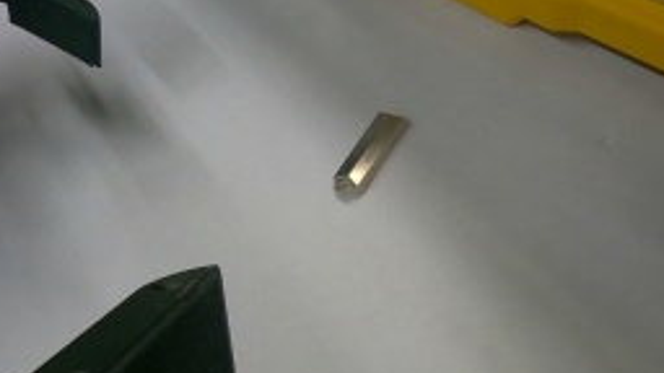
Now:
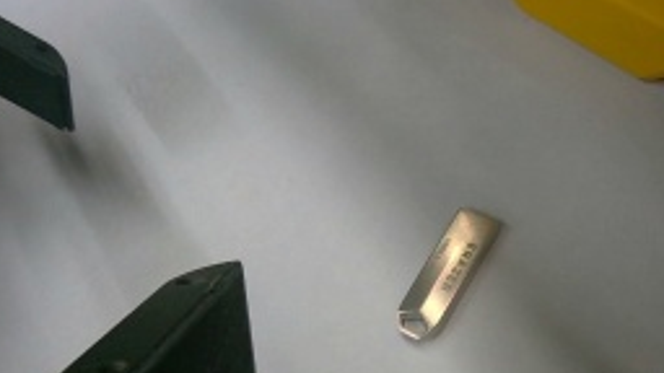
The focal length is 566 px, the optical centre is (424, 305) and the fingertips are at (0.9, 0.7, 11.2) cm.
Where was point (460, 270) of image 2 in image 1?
[377, 150]
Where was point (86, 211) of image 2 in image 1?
[106, 141]
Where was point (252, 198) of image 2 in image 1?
[234, 120]
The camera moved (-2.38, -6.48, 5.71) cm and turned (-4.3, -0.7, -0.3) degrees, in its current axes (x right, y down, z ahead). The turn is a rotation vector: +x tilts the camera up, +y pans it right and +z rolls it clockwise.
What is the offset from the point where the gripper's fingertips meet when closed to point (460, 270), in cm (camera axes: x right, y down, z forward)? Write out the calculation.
In image 1: (377, 150)
Lens distortion: small
Without the rotation = (377, 150) rotated by (4.3, 0.7, 0.3) degrees = (384, 103)
Parallax in y = 103 - 270 = -167 px
Pixels from centre = 103 - 305 = -202 px
Depth = (focal length * move down - pixels from centre * move ahead) / parallax = (566 * (-6.48) - (-202) * 5.71) / (-167) = (-3667.68 - (-1153.42)) / (-167) = -2514.26 / (-167) = 15.1 cm
Right of the camera = (x - centre x) * depth / focal length = (460 - 424) * 15.1 / 566 = 1.0 cm
Down from the camera = (y - centre y) * depth / focal length = (270 - 305) * 15.1 / 566 = -0.9 cm
Offset = (right, down, depth) - fingertips = (1.0, -0.9, 15.1) - (0.9, 0.7, 11.2) = (0.1, -1.6, 3.9) cm
Between the fingers? no
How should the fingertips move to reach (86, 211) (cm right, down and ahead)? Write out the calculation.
In image 1: (106, 141)
Lens distortion: small
Without the rotation = (106, 141) rotated by (4.3, 0.7, 0.3) degrees = (108, 93)
Parallax in y = 93 - 211 = -118 px
Pixels from centre = 93 - 305 = -212 px
Depth = (focal length * move down - pixels from centre * move ahead) / parallax = (566 * (-6.48) - (-212) * 5.71) / (-118) = (-3667.68 - (-1210.52)) / (-118) = -2457.16 / (-118) = 20.8 cm
Right of the camera = (x - centre x) * depth / focal length = (86 - 424) * 20.8 / 566 = -12.4 cm
Down from the camera = (y - centre y) * depth / focal length = (211 - 305) * 20.8 / 566 = -3.5 cm
Offset = (right, down, depth) - fingertips = (-12.4, -3.5, 20.8) - (0.9, 0.7, 11.2) = (-13.3, -4.2, 9.6) cm
Between the fingers? no
